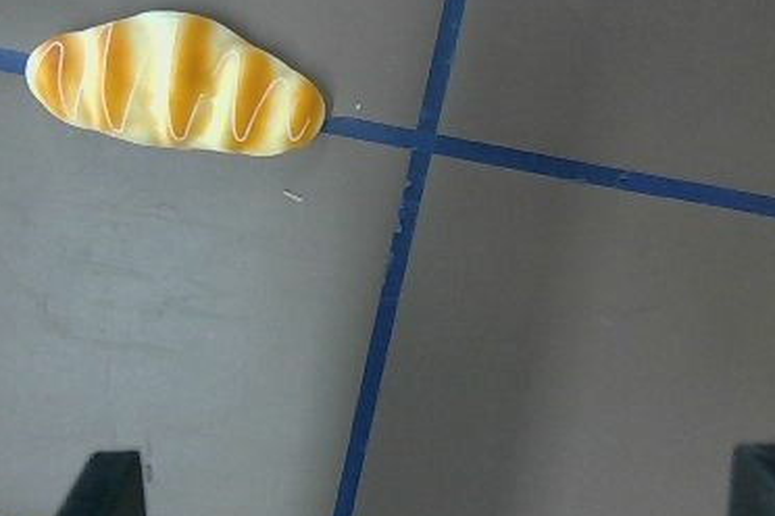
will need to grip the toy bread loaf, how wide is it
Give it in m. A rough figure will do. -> About 0.06 m across.
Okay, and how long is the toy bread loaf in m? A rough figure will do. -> It's about 0.13 m long.
